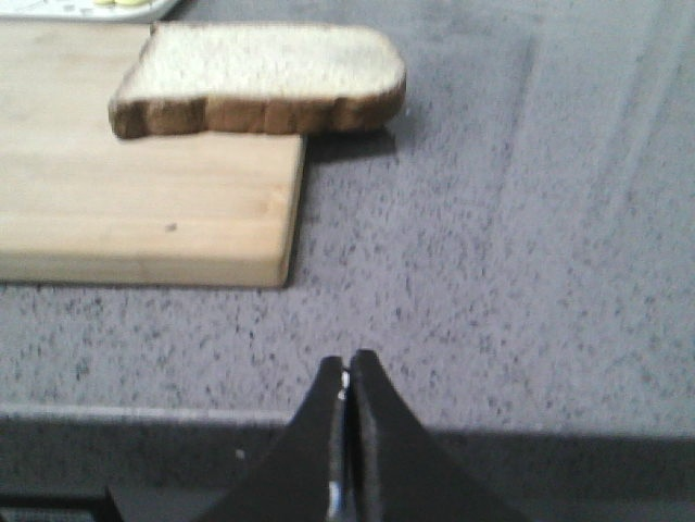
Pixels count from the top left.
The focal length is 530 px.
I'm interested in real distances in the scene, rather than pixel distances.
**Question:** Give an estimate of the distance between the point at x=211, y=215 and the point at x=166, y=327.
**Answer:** 4.5 cm

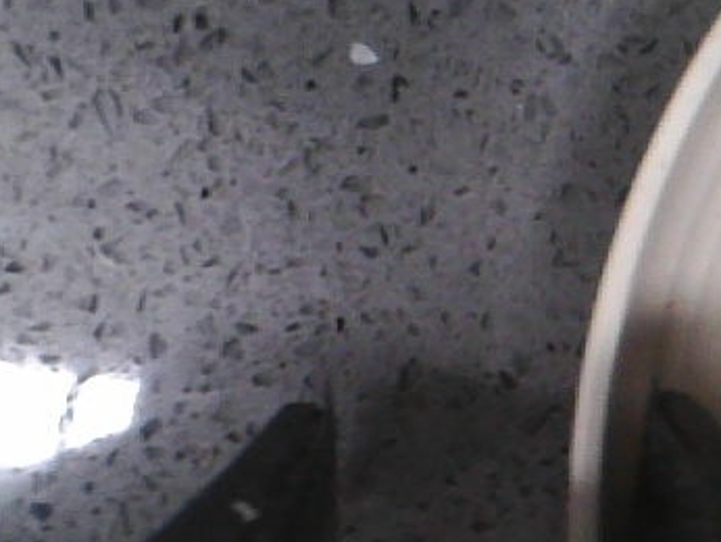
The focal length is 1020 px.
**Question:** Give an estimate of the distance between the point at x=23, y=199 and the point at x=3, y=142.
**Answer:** 0.7 cm

